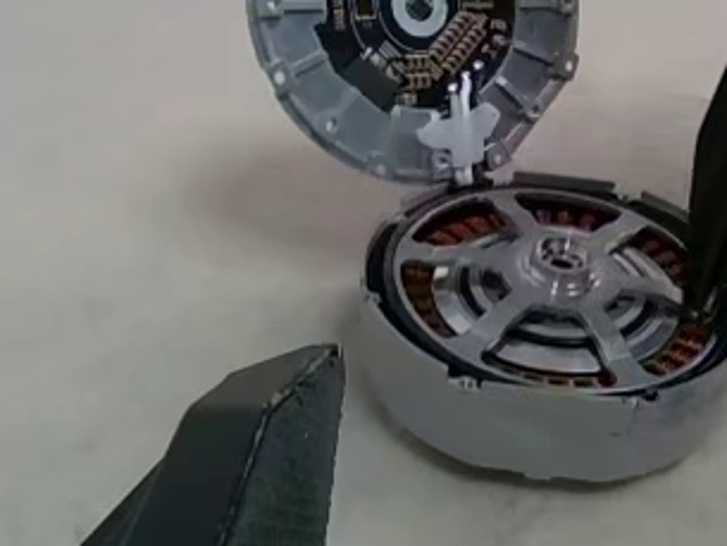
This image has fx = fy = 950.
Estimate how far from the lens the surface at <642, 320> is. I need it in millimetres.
Depth: 213 millimetres.

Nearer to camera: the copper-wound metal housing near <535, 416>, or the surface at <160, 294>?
The closer one is the copper-wound metal housing near <535, 416>.

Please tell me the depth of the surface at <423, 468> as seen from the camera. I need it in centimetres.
21 centimetres, roughly.

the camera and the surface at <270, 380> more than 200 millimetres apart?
no

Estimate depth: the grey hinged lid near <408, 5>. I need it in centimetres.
Somewhere near 23 centimetres.

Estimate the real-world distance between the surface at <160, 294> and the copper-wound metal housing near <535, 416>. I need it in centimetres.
11 centimetres

